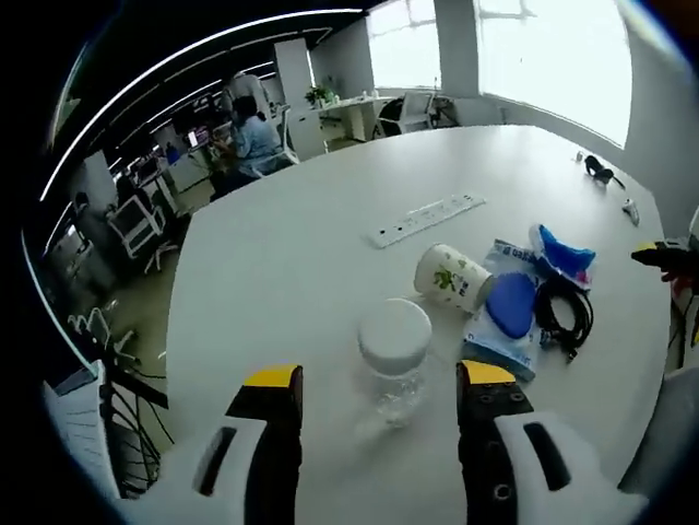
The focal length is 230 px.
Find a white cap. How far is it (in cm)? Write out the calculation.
Pixel: (397, 328)
Opposite edges: (369, 363), (422, 310)
Size in pixels = √((422 - 369)² + (363 - 310)²) = 75 px
Real size ≈ 3.1 cm
Distance from the camera = focal length × real size / size in pixels = 230 × 3.1 / 75 = 9.5 cm
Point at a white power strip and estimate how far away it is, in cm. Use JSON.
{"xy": [445, 208], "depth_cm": 45.9}
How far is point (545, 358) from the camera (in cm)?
21.9
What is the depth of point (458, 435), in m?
0.183
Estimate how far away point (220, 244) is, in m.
0.475
